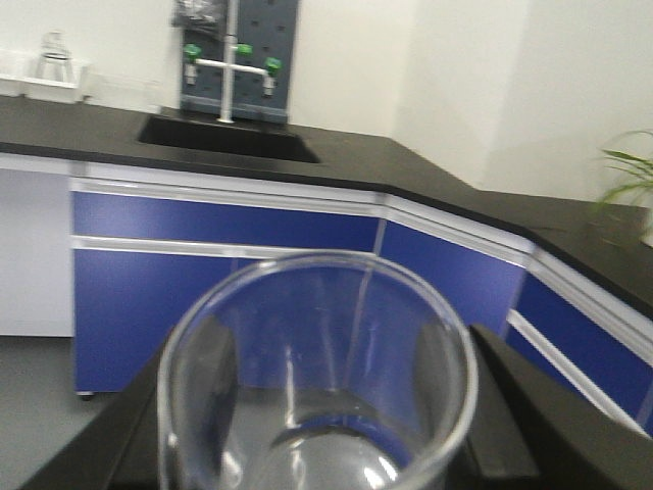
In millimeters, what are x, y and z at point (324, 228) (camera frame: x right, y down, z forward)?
(-2, -4, 1384)

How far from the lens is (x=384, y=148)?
6.125ft

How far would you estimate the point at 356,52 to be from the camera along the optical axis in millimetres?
1985

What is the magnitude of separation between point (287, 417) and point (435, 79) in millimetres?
1812

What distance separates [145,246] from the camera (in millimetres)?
1286

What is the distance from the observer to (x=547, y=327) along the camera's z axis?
1135 millimetres

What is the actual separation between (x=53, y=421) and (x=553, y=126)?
161.9 centimetres

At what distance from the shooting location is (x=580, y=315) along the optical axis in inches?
41.08

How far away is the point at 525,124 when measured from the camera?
143.4 cm

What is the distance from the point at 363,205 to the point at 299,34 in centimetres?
87.8

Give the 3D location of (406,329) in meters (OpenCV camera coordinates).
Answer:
(0.018, 0.022, 0.111)

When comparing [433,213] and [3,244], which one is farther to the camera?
[3,244]

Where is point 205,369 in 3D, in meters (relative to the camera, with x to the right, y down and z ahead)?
(-0.023, 0.027, 0.098)

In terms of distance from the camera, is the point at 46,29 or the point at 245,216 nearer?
the point at 245,216

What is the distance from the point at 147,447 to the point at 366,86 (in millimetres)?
2067

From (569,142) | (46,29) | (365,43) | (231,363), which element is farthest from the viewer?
(365,43)

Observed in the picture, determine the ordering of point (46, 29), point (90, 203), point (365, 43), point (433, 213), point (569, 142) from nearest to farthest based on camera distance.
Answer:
1. point (90, 203)
2. point (433, 213)
3. point (569, 142)
4. point (46, 29)
5. point (365, 43)

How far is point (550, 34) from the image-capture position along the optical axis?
135.9 cm

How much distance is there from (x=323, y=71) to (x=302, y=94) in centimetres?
12.1

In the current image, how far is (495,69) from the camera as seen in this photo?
143.9cm

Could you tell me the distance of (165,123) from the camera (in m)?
1.681

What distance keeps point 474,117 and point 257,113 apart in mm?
792
